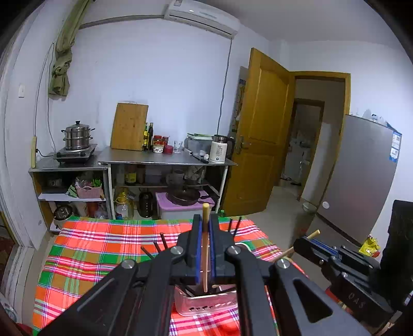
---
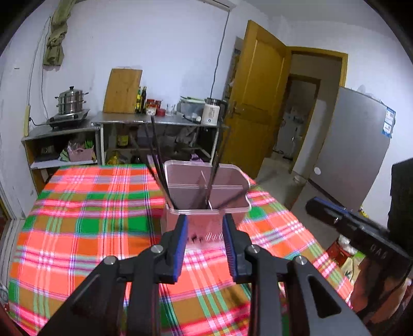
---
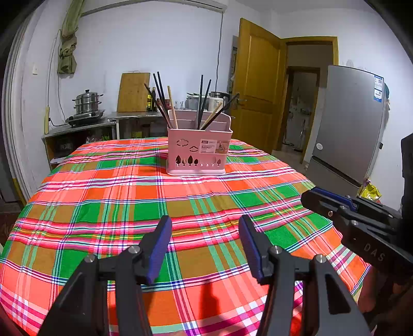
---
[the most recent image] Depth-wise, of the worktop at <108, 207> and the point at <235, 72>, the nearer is the worktop at <108, 207>.
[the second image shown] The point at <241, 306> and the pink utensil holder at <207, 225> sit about 0.5 feet from each other.
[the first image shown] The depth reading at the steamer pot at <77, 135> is 2.9 feet.
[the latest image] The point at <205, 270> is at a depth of 0.5 feet.
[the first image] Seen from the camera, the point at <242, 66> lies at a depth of 5.1 feet.
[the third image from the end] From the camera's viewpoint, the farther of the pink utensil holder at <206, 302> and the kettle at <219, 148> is the kettle.
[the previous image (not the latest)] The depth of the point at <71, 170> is 1.3 feet.
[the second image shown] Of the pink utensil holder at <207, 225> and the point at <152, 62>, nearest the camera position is the pink utensil holder at <207, 225>.
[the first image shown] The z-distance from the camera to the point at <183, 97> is 4.8 feet.
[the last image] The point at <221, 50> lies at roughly 4.9 feet from the camera.
